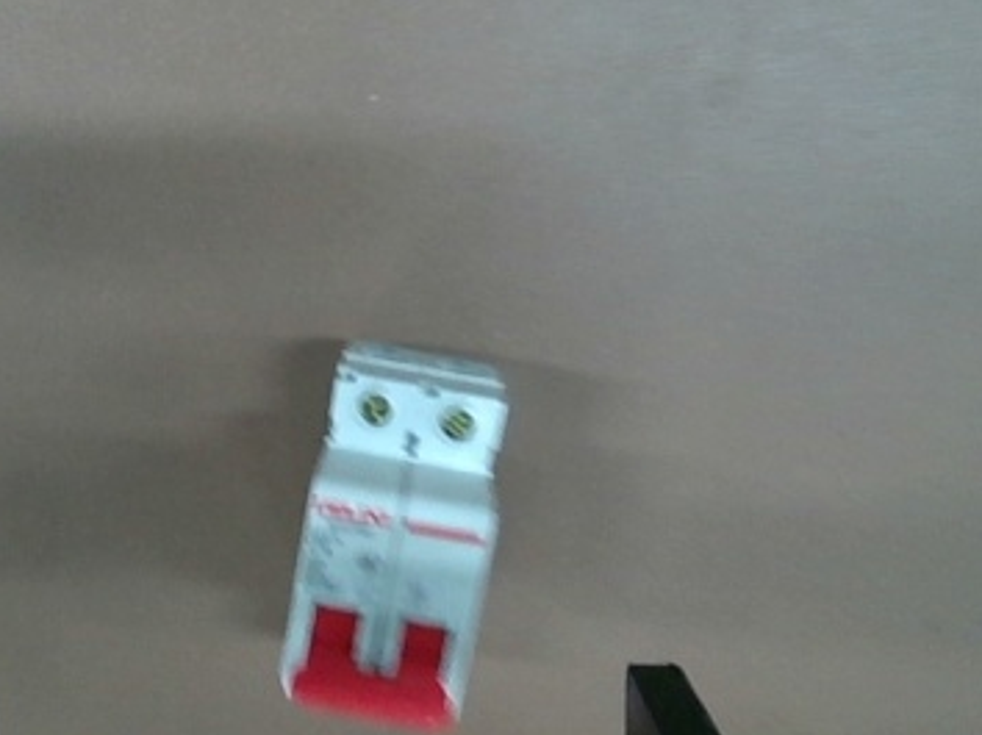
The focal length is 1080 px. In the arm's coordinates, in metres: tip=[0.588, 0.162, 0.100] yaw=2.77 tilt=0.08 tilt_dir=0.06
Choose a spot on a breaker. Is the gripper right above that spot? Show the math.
Breaker: pixel (400, 533)
Where the gripper would land: (342, 562)
Error right in the image ≈ 0.012 m
Error up in the image ≈ 0.006 m
Image right, in the arm's axes = (cos(yaw), sin(yaw)) = (cos(2.77), sin(2.77)) = (-0.932, 0.363)
Image up, in the arm's axes = (-sin(yaw), cos(yaw)) = (-0.363, -0.932)
Move = error right × image right + error up × image up = 0.012 × (-0.932, 0.363) + 0.006 × (-0.363, -0.932) = (-0.013, -0.001) m
New position = tip + move = (0.588, 0.162) + (-0.013, -0.001) = (0.575, 0.161) m
Distance to move = √((-0.013)² + (-0.001)²) = 0.013 m
Lined up (within 0.02 m)? 0.013 < 0.02, so yes
